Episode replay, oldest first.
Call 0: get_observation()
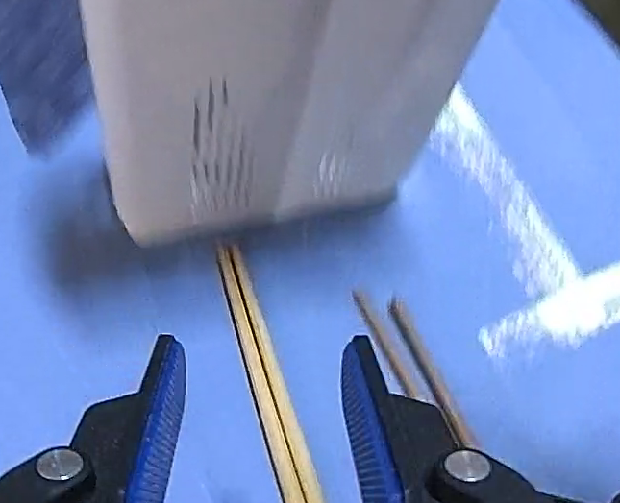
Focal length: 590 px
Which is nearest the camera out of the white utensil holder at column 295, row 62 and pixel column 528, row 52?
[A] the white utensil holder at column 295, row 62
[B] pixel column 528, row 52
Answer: [A]
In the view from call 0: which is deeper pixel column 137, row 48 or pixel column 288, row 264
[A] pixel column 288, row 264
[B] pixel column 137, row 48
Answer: [A]
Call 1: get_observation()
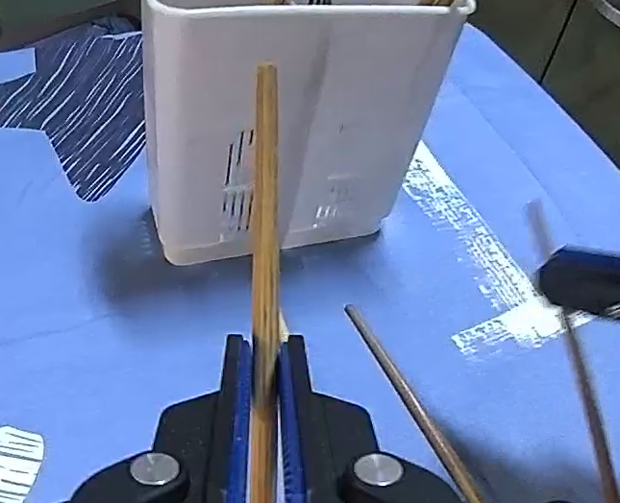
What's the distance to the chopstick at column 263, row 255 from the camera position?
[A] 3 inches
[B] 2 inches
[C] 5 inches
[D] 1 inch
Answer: [C]
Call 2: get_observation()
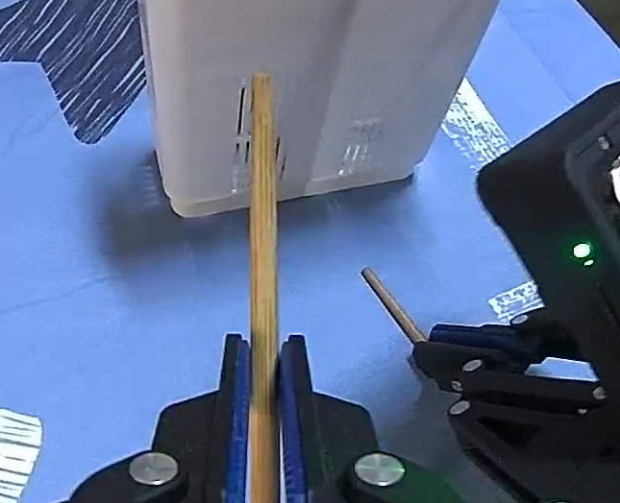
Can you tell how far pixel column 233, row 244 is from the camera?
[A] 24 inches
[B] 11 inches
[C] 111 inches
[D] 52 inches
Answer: [B]
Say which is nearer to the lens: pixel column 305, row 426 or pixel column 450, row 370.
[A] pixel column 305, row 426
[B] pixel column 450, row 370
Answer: [A]
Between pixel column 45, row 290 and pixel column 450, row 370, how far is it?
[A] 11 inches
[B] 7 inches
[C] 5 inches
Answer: [B]
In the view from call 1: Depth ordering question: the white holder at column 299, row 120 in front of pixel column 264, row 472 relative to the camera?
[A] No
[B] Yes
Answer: [A]
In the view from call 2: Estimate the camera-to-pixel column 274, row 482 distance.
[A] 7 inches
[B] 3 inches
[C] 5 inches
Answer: [C]
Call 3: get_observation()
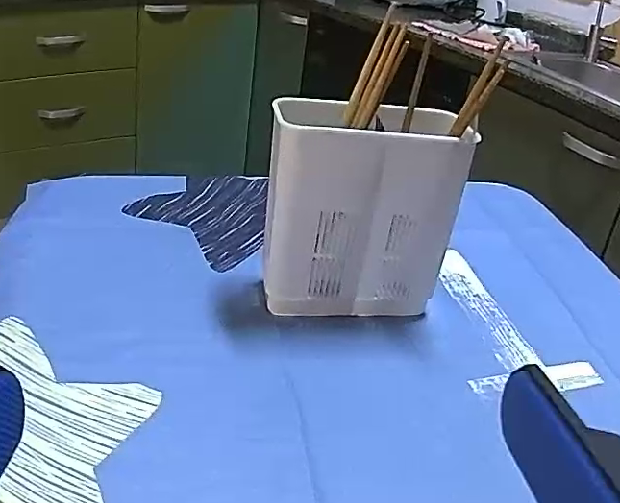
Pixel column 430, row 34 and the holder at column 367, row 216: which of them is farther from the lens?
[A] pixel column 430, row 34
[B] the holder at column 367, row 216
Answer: [A]
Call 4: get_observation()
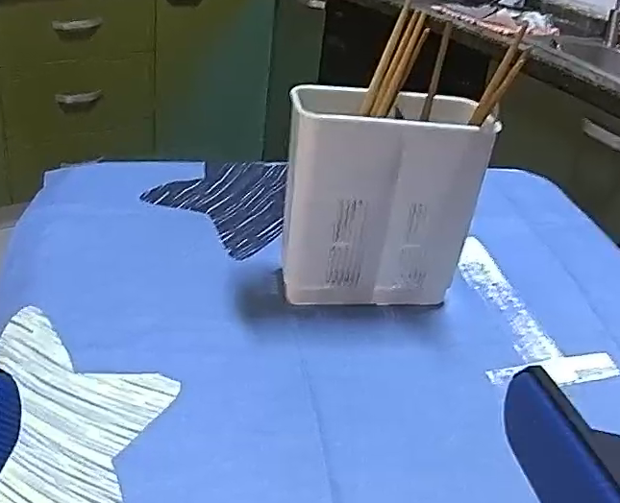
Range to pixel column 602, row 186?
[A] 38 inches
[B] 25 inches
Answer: [A]
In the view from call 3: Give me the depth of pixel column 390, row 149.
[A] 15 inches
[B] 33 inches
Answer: [A]
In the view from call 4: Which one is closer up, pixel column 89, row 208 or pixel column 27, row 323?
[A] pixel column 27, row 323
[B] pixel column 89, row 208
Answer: [A]
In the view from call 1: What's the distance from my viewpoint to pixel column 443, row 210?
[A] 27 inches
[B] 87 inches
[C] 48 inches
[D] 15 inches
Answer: [D]
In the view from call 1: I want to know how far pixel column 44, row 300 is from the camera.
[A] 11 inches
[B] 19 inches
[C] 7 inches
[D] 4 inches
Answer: [A]
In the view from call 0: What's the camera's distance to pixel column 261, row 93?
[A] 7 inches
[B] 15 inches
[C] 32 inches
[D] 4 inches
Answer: [A]
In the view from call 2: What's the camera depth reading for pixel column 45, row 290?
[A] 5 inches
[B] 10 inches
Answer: [B]
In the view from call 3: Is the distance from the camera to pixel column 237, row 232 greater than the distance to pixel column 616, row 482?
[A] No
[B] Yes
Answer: [B]
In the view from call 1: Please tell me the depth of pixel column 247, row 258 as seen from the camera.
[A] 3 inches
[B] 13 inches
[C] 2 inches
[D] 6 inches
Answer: [B]
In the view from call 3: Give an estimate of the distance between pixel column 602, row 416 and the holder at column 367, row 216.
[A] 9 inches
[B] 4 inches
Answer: [A]
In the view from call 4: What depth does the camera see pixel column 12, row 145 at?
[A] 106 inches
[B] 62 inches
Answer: [B]
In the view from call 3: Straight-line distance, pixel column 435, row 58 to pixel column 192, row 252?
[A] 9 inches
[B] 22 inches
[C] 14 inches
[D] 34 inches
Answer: [D]
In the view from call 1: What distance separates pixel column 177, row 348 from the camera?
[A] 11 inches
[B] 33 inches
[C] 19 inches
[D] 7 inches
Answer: [A]
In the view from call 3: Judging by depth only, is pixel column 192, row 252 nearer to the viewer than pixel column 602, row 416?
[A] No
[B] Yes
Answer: [A]
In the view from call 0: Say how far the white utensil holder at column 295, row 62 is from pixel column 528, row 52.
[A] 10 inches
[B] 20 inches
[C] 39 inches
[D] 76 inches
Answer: [A]
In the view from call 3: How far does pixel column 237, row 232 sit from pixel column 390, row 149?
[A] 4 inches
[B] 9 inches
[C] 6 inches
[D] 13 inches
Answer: [B]
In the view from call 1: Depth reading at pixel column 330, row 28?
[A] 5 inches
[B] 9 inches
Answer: [B]
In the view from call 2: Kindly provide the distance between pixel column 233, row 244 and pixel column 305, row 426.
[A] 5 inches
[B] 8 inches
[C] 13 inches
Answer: [B]
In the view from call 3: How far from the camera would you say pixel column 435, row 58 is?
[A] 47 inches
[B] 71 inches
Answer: [A]
